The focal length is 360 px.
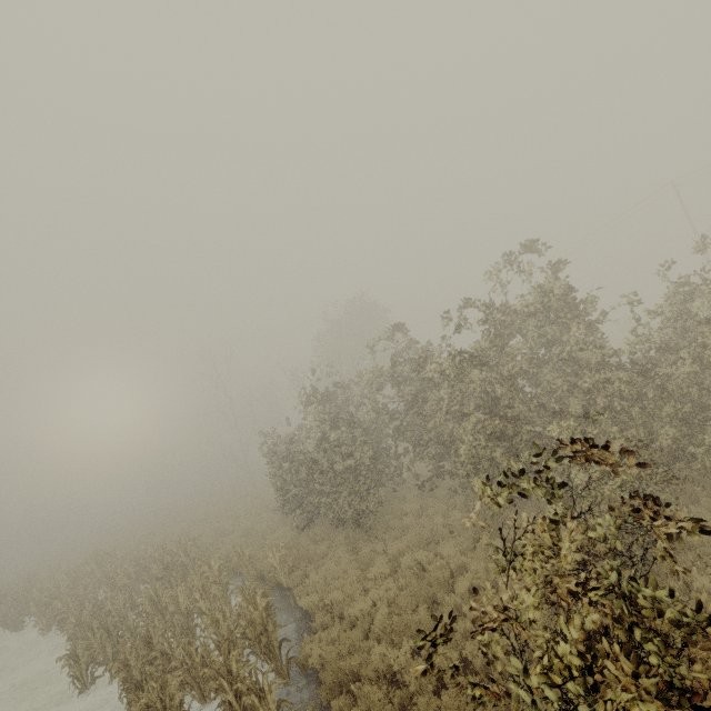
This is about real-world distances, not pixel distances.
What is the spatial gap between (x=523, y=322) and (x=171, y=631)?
47.0ft

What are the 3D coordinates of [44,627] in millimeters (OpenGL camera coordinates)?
(-14521, -12703, -16625)

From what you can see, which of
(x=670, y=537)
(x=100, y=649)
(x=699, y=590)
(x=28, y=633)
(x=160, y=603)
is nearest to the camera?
(x=670, y=537)

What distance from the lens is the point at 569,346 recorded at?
877 cm

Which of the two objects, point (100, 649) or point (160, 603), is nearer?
point (100, 649)

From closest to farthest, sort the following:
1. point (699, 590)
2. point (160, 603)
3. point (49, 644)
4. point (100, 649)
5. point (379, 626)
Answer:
point (699, 590)
point (379, 626)
point (100, 649)
point (160, 603)
point (49, 644)

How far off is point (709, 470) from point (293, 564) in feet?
42.3

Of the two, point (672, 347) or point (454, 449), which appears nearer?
point (672, 347)

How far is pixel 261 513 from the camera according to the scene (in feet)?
72.4

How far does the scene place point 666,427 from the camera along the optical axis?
825cm

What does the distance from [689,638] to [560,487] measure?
3.29 feet

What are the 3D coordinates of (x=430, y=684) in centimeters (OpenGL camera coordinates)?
(128, -564, -609)

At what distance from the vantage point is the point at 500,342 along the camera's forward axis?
10711mm

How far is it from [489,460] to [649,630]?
8.12m

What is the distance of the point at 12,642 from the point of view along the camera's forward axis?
18203 millimetres

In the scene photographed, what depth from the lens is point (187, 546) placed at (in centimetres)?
1611

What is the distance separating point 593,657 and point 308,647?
28.0ft

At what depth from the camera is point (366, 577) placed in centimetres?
1080

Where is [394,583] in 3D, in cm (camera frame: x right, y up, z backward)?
(112, -646, -1006)

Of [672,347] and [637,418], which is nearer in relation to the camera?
[637,418]
